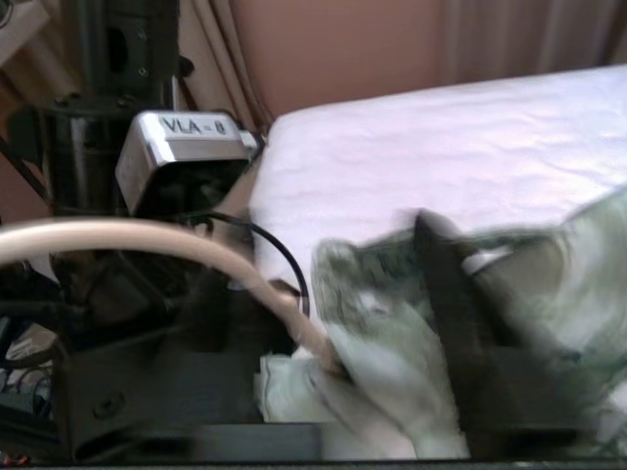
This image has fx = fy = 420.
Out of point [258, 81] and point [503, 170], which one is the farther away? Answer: Point [258, 81]
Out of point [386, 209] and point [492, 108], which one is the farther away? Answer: Point [492, 108]
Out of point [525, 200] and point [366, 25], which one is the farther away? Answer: Point [366, 25]
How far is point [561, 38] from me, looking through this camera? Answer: 1376 mm
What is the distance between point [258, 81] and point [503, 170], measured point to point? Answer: 1183 mm
